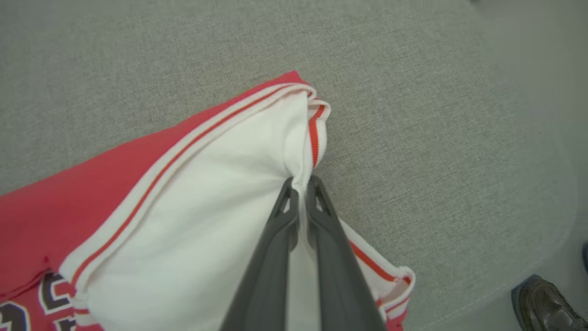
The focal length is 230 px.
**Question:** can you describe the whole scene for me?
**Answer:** a red and white garment with striped trim and some dark lettering lies on a grey textured surface with a rounded corner. two dark gripper fingers are pinching a fold of the white part. a dark shoe can be seen on the pale floor past the edge, at the lower right.

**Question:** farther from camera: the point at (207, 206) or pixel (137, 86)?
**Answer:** pixel (137, 86)

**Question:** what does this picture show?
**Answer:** a dark two-fingered gripper is pinching a piece of red and white fabric, maybe a sports jersey, on a grey surface.

